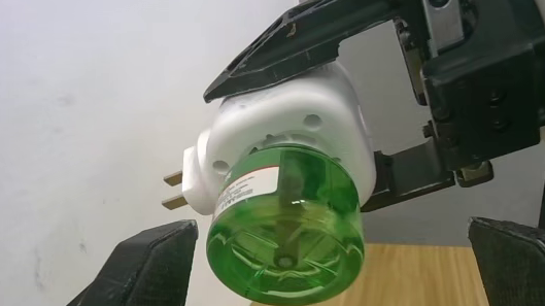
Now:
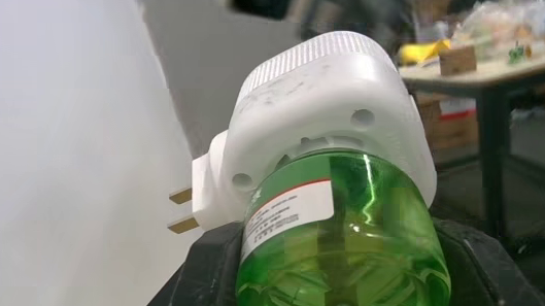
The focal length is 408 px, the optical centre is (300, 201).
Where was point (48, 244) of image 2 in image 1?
[133, 150]
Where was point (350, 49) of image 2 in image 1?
moved
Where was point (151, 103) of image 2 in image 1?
hidden
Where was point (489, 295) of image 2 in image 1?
on the gripper
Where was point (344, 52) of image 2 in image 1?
moved
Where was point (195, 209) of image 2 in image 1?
moved
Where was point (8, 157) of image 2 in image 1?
[112, 52]
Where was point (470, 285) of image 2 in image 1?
on the gripper
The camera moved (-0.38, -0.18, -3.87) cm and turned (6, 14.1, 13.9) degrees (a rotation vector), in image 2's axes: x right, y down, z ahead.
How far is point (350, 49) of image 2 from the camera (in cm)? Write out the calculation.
Same point in image 1: it moved, so can't triangulate
Depth ≈ 9.9 cm
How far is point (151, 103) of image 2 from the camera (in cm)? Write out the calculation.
Same point in image 1: hidden, so can't triangulate
Depth ≈ 57.1 cm
